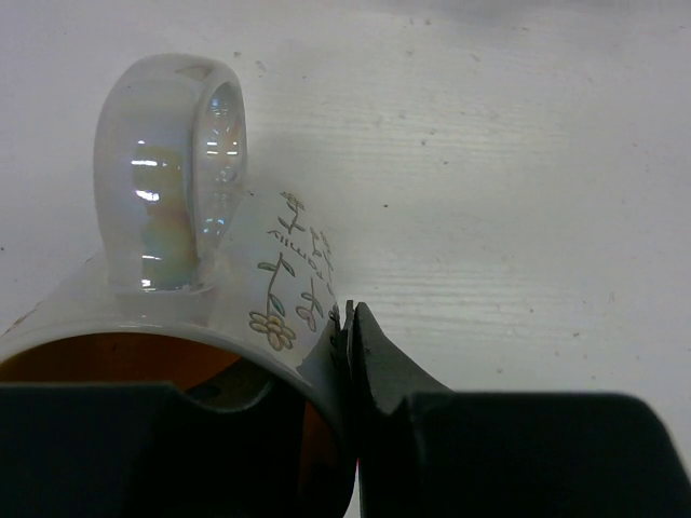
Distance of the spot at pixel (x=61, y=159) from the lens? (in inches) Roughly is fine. about 8 inches
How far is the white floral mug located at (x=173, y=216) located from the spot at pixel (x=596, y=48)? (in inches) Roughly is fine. about 9 inches
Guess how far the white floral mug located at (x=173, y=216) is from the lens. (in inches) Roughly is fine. about 3 inches
